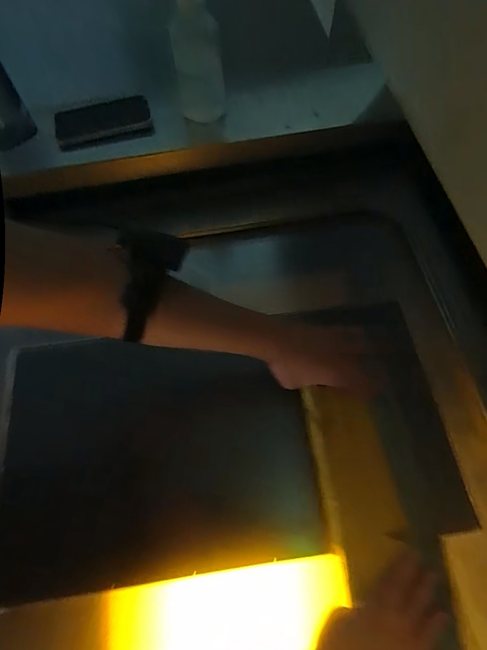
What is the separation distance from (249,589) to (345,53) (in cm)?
76.8

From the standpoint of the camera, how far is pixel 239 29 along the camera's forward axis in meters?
0.677

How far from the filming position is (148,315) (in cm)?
44.3

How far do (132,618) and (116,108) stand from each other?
2.367ft

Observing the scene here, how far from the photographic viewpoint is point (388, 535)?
0.471m

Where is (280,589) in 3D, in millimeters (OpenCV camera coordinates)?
(47, 342, 522)

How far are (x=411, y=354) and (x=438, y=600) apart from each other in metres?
0.281

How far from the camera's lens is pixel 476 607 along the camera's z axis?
0.570 m

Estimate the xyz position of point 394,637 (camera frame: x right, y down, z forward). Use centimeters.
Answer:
(15.3, 31.6, 40.8)

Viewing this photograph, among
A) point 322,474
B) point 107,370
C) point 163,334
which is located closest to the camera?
point 163,334

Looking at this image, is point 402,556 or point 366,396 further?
point 366,396

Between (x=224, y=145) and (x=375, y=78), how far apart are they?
0.293 metres

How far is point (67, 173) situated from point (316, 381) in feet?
1.626

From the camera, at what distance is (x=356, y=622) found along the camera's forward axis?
0.413 meters

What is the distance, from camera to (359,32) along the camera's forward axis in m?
0.565

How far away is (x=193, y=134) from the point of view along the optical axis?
62.4 centimetres

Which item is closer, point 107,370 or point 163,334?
point 163,334

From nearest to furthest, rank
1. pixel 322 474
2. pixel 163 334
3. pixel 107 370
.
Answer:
pixel 163 334, pixel 322 474, pixel 107 370

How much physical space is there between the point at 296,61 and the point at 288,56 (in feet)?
0.053

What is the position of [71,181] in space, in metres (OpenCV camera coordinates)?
(-0.273, -0.228, 0.642)

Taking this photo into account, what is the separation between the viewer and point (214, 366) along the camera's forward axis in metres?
0.710

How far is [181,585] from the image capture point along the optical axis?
54.8 cm

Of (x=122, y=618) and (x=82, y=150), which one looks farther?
(x=82, y=150)
